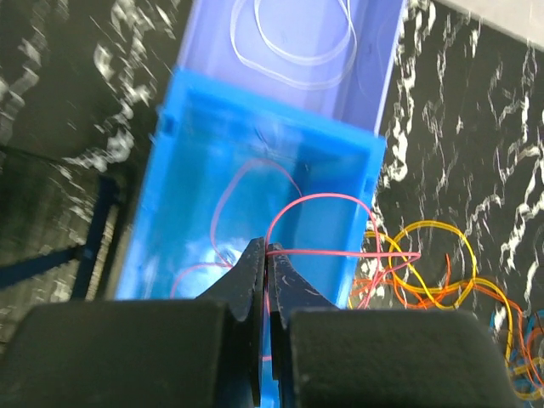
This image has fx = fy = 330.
- farther target (point <490, 92>, point <106, 287>): point <490, 92>
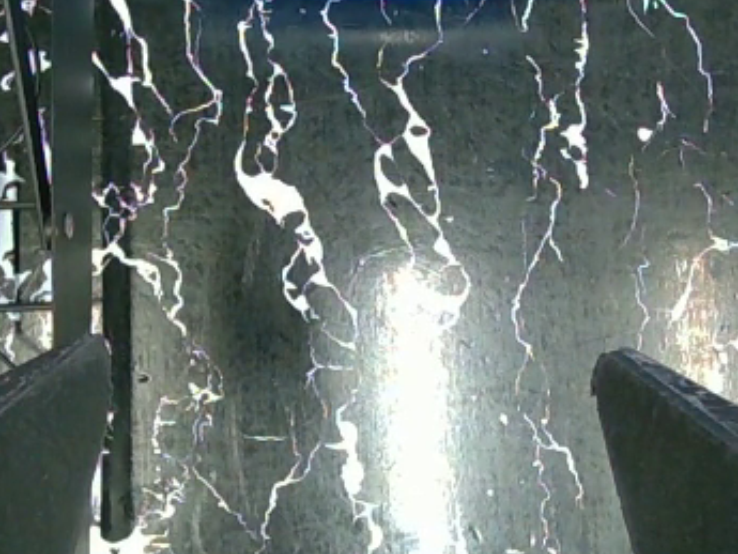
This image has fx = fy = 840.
- farther target (point <552, 435>, point <52, 90>): point <552, 435>
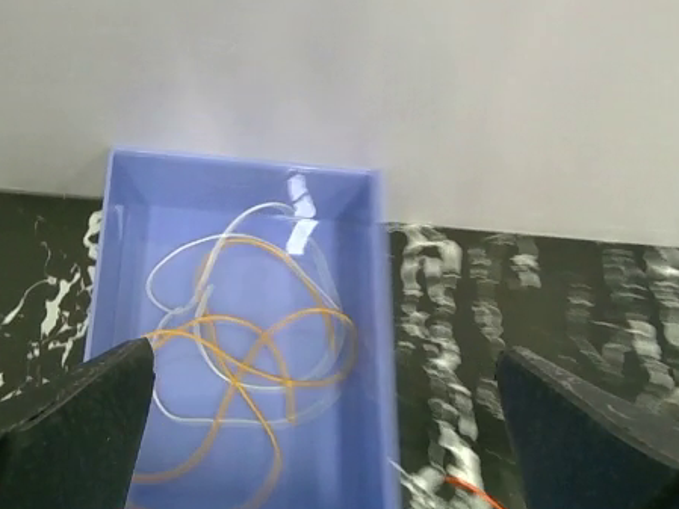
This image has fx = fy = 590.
- farther target (point <548, 394>, point <147, 58>): point <147, 58>
